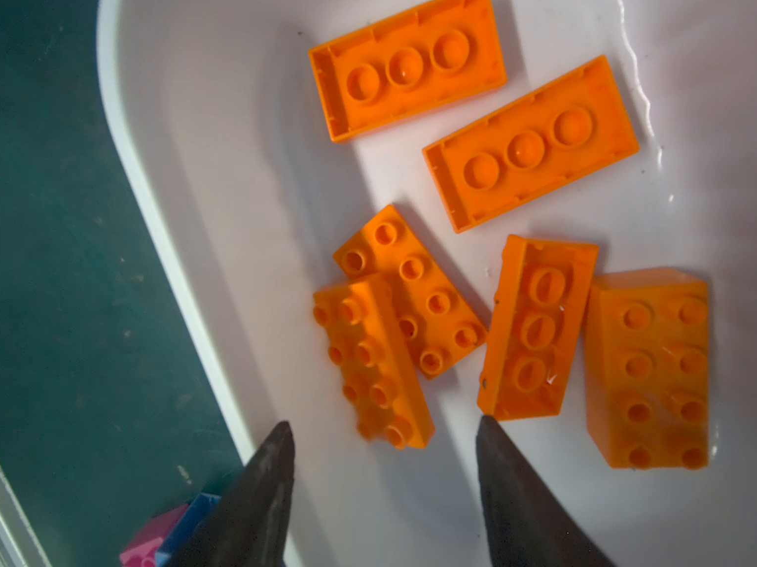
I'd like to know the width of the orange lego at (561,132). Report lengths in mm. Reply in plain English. I'd put it at 31 millimeters.
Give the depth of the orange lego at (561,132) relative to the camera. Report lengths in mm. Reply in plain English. 113 millimeters from the camera.
